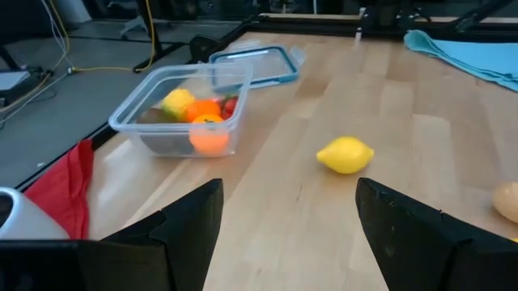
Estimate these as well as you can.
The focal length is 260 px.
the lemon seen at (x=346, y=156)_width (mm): 46
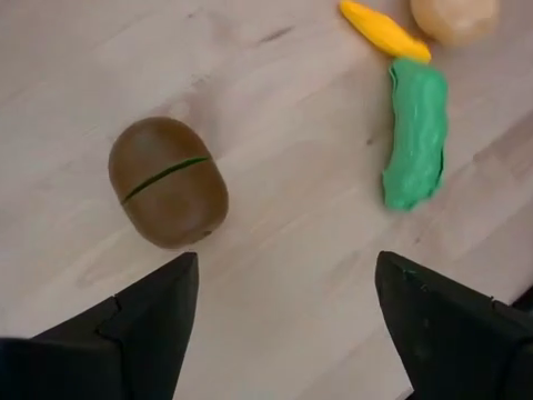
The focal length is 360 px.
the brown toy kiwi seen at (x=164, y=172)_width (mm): 47
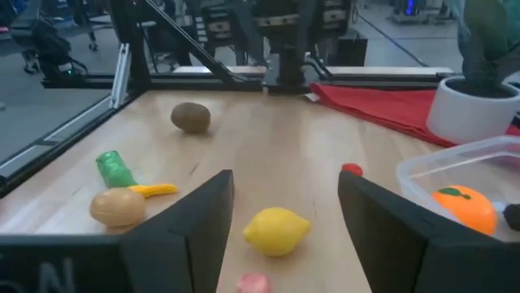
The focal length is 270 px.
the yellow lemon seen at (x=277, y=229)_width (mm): 44
